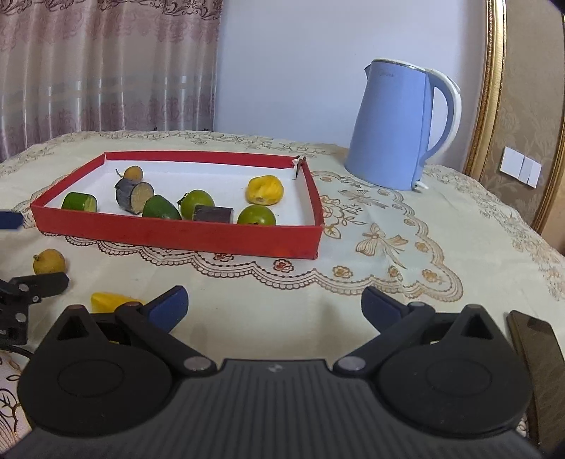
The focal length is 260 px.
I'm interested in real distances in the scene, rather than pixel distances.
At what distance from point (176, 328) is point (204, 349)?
0.082ft

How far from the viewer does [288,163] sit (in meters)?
0.378

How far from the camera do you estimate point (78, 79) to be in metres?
0.666

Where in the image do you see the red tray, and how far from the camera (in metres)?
(176, 232), 0.210 metres

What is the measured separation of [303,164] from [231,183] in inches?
4.07

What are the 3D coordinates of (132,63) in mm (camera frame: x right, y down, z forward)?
(-590, -666, 824)

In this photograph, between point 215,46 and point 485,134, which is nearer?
point 485,134

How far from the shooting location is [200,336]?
0.152 metres

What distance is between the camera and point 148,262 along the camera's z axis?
0.669 ft

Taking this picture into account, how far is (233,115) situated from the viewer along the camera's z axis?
4.267ft

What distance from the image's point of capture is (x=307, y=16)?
0.926 meters

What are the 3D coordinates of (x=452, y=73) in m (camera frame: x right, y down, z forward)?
(0.654, -0.551, 0.683)

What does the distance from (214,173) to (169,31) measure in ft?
3.546

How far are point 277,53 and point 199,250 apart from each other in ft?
3.904

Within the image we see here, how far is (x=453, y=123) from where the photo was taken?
1.110 ft

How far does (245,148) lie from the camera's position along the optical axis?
1.761 feet

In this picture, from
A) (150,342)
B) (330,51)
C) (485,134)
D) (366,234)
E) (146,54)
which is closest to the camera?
(150,342)

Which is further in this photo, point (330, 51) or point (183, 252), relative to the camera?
point (330, 51)
